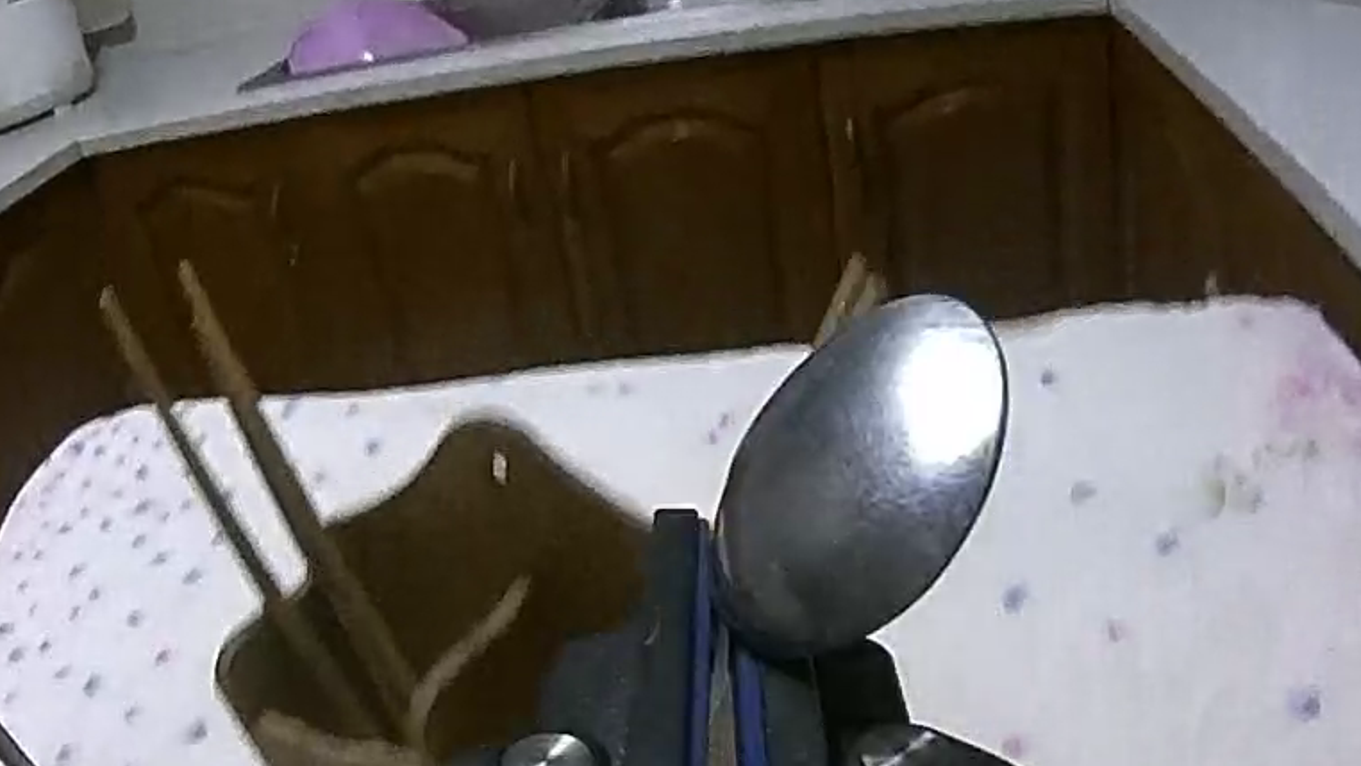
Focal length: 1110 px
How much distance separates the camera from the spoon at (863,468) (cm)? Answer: 9.4 centimetres
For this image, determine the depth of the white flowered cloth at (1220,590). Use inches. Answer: 16.1 inches
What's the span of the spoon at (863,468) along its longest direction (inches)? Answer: 1.4 inches
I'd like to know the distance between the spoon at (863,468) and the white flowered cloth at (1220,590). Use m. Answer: 0.394 metres
